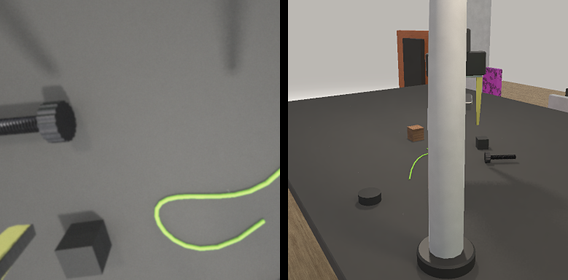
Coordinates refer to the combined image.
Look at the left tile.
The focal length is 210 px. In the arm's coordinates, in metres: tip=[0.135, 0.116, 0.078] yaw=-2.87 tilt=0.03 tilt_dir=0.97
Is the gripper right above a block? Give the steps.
Block: pixel (84, 249)
Going straight down, the gripper lands at: (172, 137)
Gap right in the image ≈ -0.069 m
Gap up in the image ≈ -0.081 m
Image right, in the arm's axes = (cos(yaw), sin(yaw)) = (cos(-2.87), sin(-2.87)) = (-0.963, -0.268)
Image up, in the arm's axes = (-sin(yaw), cos(yaw)) = (0.268, -0.963)
Move = gap right * image right + gap up * image up = -0.069 * (-0.963, -0.268) + (-0.081) * (0.268, -0.963) = (0.045, 0.096) m
Goal = tip + move = (0.135, 0.116) + (0.045, 0.096) = (0.180, 0.212) m
Distance to move = sqrt(0.045^2 + 0.096^2) = 0.106 m
Lined up (within 0.02 m)? 0.106 >= 0.02, so no
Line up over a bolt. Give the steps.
Bolt: pixel (49, 123)
Going straight down, the gripper lands at: (172, 137)
Gap right in the image ≈ -0.077 m
Gap up in the image ≈ 0.019 m
Image right, in the arm's axes = (cos(yaw), sin(yaw)) = (cos(-2.87), sin(-2.87)) = (-0.963, -0.268)
Image up, in the arm's axes = (-sin(yaw), cos(yaw)) = (0.268, -0.963)
Move = gap right * image right + gap up * image up = -0.077 * (-0.963, -0.268) + 0.019 * (0.268, -0.963) = (0.079, 0.002) m
Goal = tip + move = (0.135, 0.116) + (0.079, 0.002) = (0.214, 0.118) m
Distance to move = sqrt(0.079^2 + 0.002^2) = 0.079 m
Lined up before the move (within 0.02 m)? 0.079 >= 0.02, so no
